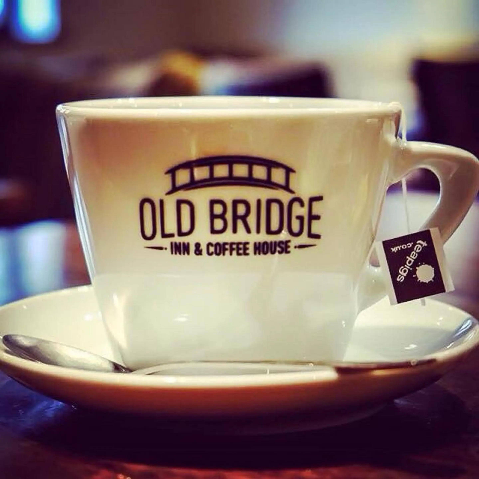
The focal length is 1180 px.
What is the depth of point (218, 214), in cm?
32.5
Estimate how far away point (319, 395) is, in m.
0.29
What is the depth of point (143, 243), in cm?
33.2
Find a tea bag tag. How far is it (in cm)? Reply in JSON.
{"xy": [414, 266], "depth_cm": 35.8}
